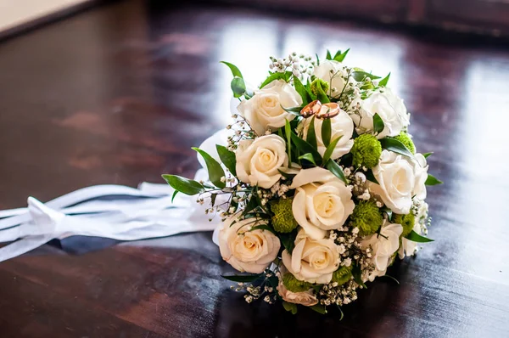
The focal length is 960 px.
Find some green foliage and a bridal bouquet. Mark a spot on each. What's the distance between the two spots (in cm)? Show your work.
Green foliage: at (213, 169), depth ≈ 94.0 cm
Bridal bouquet: at (313, 183), depth ≈ 90.0 cm
Difference in the image plane ≈ 9.6 cm
Depth difference = 94.0 - 90.0 = 4.0 cm
Total distance = √(difference in the image plane² + depth difference²) = √(9.6² + 4.0²) = 10.4 cm
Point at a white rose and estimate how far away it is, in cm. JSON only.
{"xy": [321, 201], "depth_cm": 88.7}
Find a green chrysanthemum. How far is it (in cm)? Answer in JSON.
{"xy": [283, 216], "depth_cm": 89.9}
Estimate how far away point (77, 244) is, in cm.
109.8
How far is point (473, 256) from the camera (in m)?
1.056
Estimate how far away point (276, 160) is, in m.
0.895
